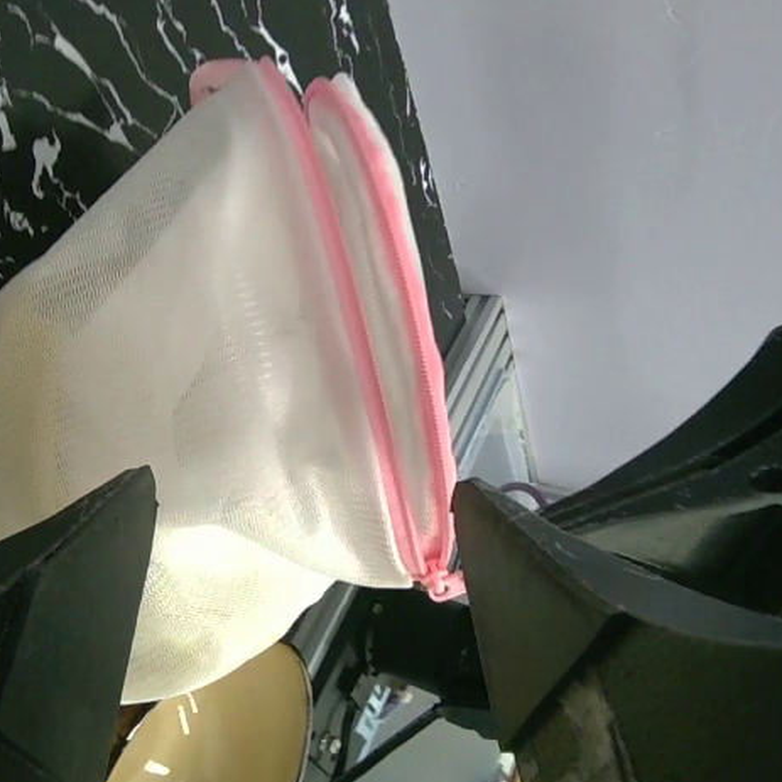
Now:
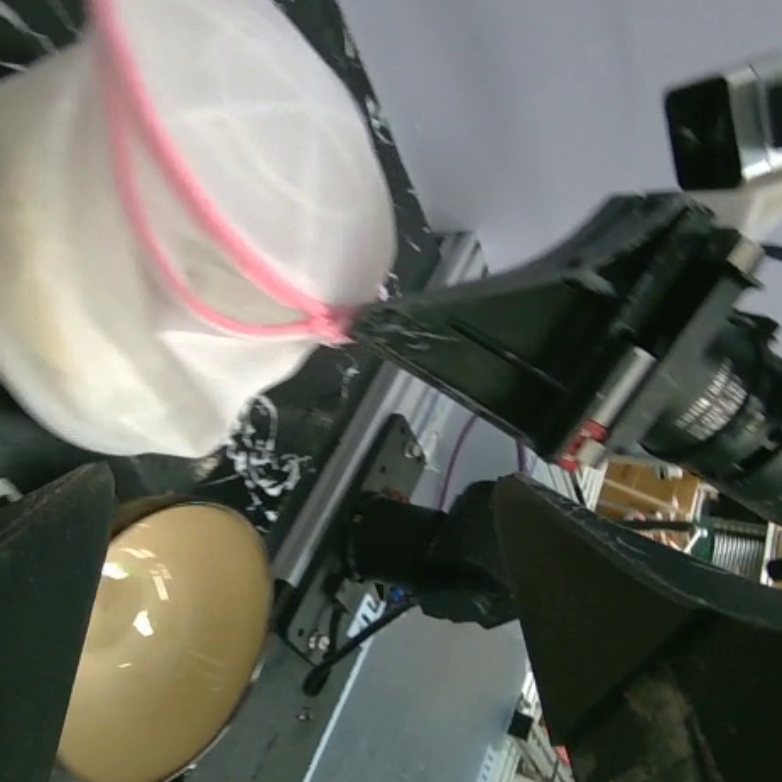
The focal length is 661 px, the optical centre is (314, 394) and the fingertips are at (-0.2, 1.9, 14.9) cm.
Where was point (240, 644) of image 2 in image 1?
out of view
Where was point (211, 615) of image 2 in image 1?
[243, 744]
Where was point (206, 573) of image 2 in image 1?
[241, 703]
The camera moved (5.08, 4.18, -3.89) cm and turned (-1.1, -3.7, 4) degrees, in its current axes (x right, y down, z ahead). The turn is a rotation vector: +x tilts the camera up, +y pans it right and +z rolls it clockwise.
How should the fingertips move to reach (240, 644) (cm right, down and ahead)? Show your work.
Same point in image 1: out of view, so can't triangulate
Estimated depth ≈ 33.9 cm
Right of the camera = (x - centre x) · depth / focal length = (240 - 314) · 33.9 / 661 = -3.8 cm
Down from the camera = (y - centre y) · depth / focal length = (644 - 394) · 33.9 / 661 = 12.8 cm
From the fingertips = (right, down, depth) - fingertips = (-3.8, 12.8, 33.9) - (-0.2, 1.9, 14.9) = (-3.6, 10.9, 19.0) cm
If I closed now, would that point be between the fingertips? no
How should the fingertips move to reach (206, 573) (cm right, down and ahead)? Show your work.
Same point in image 1: (241, 703)
Lens distortion: small
Without the rotation = (241, 703) rotated by (1.1, 3.7, -4) degrees = (305, 689)
Disparity in y = 689 - 573 = 116 px
Pixels from centre = 689 - 394 = 295 px
Depth = (focal length · move down - pixels from centre · move ahead) / disparity = (661 · 4.18 - 295 · (-3.89)) / 116 = (2762.98 - (-1147.55)) / 116 = 3910.53 / 116 = 33.7 cm
Right of the camera = (x - centre x) · depth / focal length = (206 - 314) · 33.7 / 661 = -5.5 cm
Down from the camera = (y - centre y) · depth / focal length = (573 - 394) · 33.7 / 661 = 9.1 cm
From the fingertips = (right, down, depth) - fingertips = (-5.5, 9.1, 33.7) - (-0.2, 1.9, 14.9) = (-5.3, 7.2, 18.8) cm
If I closed now, would that point be between the fingertips? no
